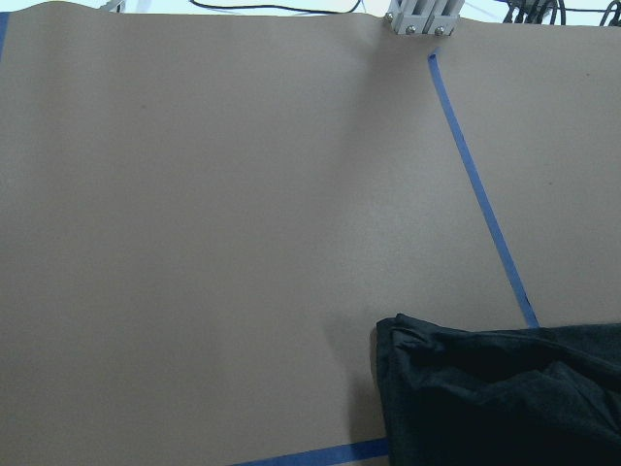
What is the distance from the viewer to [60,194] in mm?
332

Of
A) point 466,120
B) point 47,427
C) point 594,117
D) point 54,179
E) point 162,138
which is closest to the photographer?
point 47,427

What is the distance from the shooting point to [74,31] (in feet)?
1.330

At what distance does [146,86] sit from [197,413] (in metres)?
0.273

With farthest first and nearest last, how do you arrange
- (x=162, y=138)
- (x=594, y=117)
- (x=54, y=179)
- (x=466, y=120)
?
(x=594, y=117) → (x=466, y=120) → (x=162, y=138) → (x=54, y=179)

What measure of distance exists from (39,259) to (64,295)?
3.3cm

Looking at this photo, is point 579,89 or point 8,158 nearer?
point 8,158

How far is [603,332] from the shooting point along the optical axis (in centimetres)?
34.3

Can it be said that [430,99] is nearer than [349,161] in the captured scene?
No

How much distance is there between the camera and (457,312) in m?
0.337

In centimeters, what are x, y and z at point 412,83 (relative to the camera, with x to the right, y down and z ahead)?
(10.0, -14.9, 44.2)

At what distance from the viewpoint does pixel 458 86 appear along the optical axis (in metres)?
0.449

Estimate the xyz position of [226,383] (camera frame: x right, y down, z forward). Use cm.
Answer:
(-5.4, 9.5, 28.9)

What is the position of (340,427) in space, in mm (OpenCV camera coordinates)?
(19, 122, 288)

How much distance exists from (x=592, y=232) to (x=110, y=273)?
1.285 ft

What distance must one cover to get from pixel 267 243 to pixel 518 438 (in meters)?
0.216

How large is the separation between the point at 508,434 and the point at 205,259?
23.8cm

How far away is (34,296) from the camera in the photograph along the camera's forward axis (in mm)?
296

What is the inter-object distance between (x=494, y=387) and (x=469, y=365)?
0.86 inches

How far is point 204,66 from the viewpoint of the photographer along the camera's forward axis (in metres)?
0.412

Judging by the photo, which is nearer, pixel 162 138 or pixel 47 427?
pixel 47 427

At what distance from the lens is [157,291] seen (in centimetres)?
31.0

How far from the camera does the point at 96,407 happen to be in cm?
27.2
